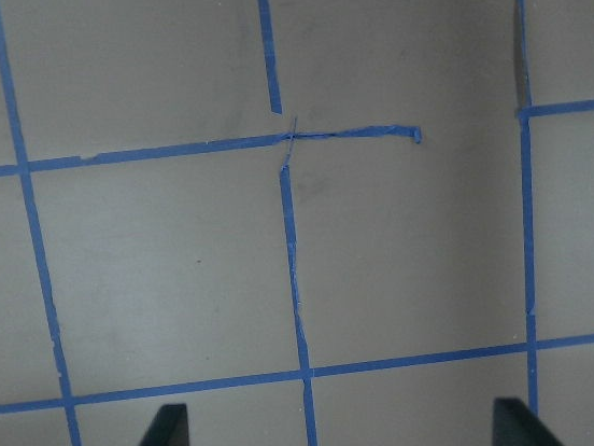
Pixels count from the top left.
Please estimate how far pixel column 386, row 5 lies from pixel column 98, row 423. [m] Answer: Roughly 0.508 meters in a straight line.
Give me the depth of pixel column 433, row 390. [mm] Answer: Pixel column 433, row 390 sits about 524 millimeters away.
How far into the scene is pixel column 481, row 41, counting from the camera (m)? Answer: Maybe 0.470 meters.
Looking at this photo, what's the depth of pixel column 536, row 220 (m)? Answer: Estimated at 0.498 meters.
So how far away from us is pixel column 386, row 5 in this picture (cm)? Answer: Depth: 46.3 centimeters.
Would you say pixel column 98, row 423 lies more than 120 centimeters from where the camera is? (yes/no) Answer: No.
